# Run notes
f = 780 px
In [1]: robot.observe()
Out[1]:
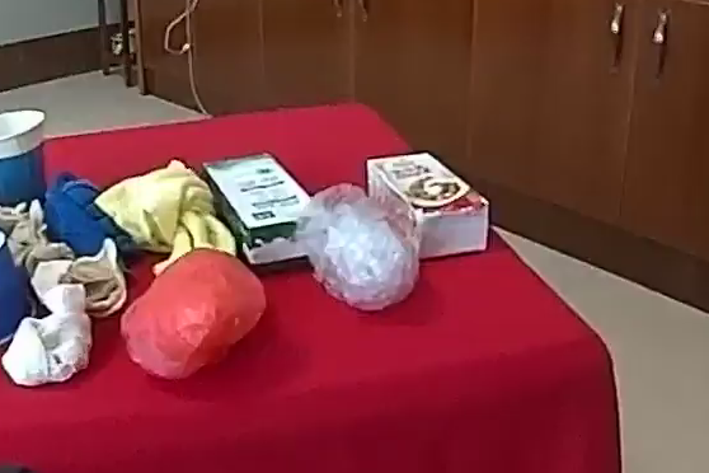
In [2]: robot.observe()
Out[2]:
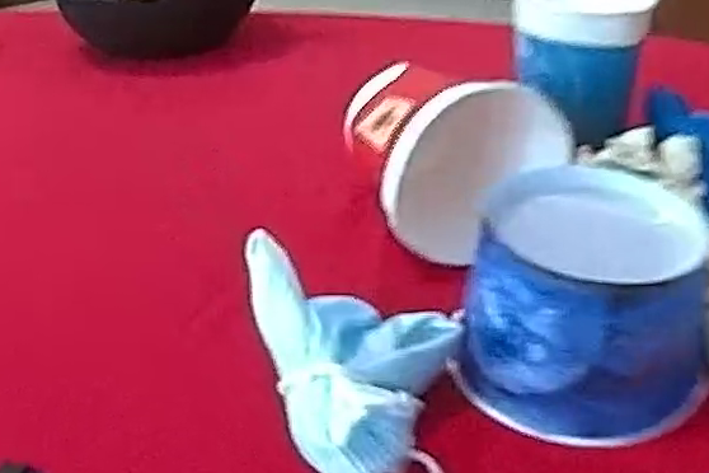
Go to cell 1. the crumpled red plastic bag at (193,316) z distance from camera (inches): 15
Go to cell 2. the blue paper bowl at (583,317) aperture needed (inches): 3
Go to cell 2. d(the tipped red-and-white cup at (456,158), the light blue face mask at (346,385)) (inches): 4
